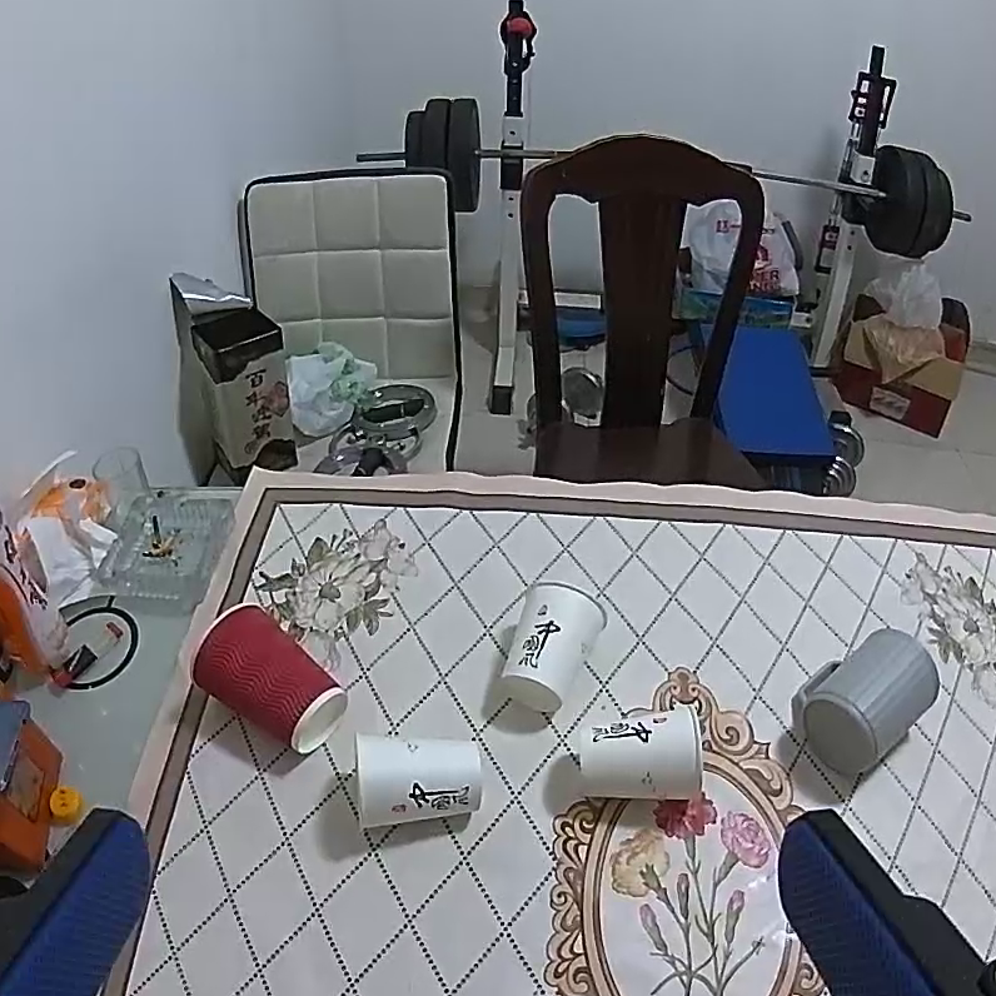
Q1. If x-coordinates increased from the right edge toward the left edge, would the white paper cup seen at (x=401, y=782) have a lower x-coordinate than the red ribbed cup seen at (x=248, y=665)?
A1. yes

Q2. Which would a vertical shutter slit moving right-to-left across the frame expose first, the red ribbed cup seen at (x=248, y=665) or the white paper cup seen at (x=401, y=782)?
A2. the white paper cup

